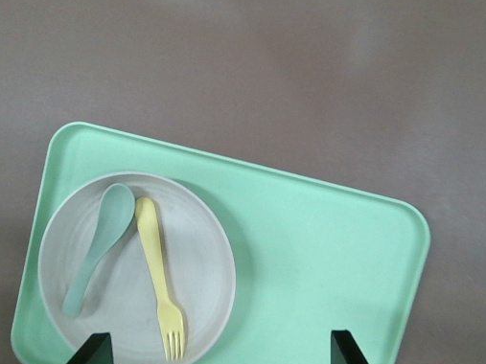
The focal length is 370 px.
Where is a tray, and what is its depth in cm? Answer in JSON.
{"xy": [331, 255], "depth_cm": 35.0}
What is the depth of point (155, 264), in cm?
36.7
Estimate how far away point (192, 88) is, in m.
0.365
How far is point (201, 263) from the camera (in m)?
0.367
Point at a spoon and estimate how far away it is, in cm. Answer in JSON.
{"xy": [115, 216], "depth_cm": 36.4}
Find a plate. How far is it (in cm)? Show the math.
Pixel: (120, 307)
Endpoints: (47, 224), (227, 319)
Apparent size = sqrt((227 - 47)^2 + (319 - 224)^2) = 204 px
Physical size: about 19.9 cm
Distance from the camera = focal length * physical size / apparent size = 370 * 19.9 / 204 = 36.1 cm
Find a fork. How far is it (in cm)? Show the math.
Pixel: (169, 312)
Endpoints: (143, 198), (179, 358)
Apparent size = sqrt((179 - 143)^2 + (358 - 198)^2) = 164 px
Physical size: about 16.1 cm
Distance from the camera = focal length * physical size / apparent size = 370 * 16.1 / 164 = 36.3 cm
